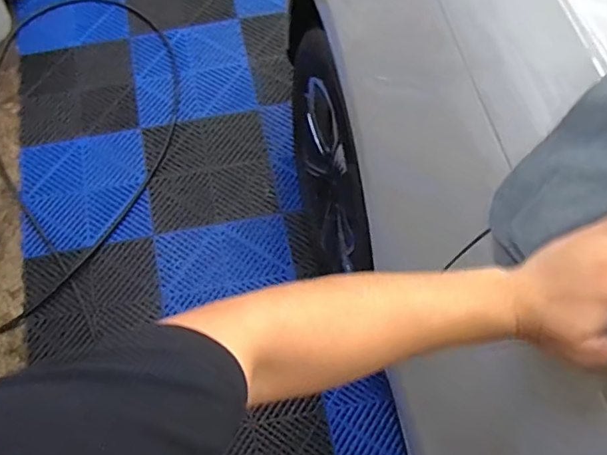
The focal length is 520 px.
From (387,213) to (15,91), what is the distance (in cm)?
122.5

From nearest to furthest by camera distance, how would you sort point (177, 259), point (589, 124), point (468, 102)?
point (589, 124) < point (468, 102) < point (177, 259)

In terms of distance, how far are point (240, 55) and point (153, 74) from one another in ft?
0.953

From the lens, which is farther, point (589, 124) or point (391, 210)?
point (391, 210)

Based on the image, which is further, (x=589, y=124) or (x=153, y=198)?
(x=153, y=198)

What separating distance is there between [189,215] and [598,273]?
123.4 centimetres

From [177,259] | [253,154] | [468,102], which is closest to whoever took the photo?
[468,102]

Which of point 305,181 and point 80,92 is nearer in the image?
point 305,181

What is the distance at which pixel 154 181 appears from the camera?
1.533 m

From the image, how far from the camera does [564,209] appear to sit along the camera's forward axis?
46.8 centimetres

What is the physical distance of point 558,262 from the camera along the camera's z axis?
43.1 cm

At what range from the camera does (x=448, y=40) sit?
1.140 m

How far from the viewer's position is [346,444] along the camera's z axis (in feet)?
4.241

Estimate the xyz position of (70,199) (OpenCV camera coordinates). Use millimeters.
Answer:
(-683, -84, 1486)

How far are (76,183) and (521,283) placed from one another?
1375 mm

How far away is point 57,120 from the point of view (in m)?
1.586

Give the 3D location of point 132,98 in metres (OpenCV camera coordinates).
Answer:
(-0.543, -0.410, 1.646)

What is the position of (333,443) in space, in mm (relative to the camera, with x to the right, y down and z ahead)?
(72, 537, 1286)

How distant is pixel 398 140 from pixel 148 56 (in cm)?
92.0

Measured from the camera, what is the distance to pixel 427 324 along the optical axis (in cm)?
40.9

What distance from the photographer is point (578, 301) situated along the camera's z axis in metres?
0.407

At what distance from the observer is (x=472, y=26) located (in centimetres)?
111.6

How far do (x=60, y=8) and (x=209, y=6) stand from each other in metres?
0.491
